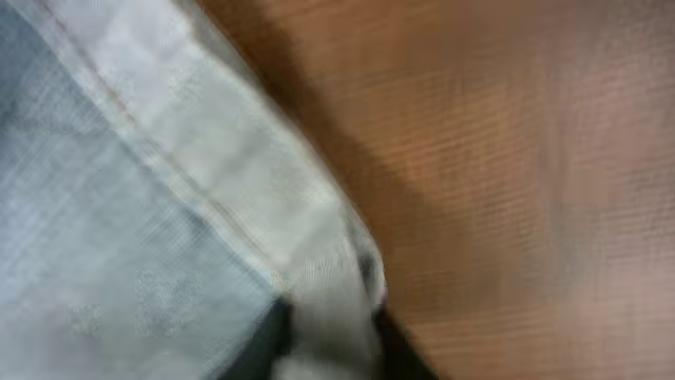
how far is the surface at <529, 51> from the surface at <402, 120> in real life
3 cm

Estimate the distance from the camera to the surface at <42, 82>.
9 cm

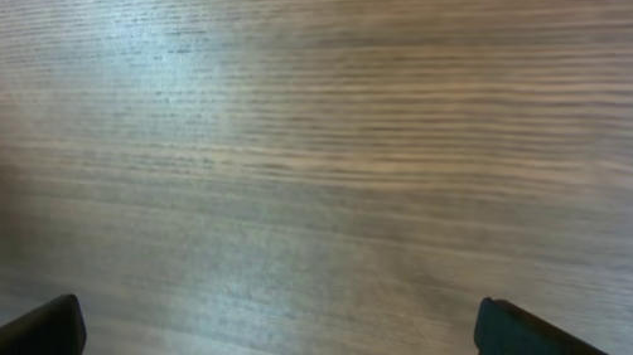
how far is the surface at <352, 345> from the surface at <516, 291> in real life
7 cm

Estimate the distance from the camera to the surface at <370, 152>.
15 cm

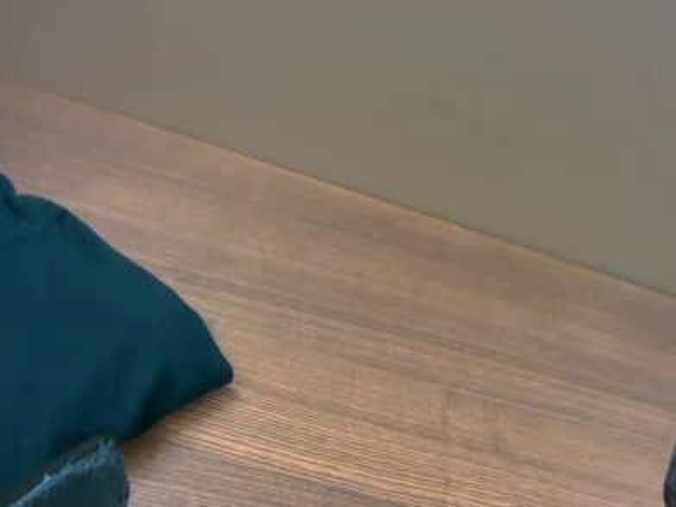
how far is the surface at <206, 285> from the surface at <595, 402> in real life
31 cm

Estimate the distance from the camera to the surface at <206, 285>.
41 cm

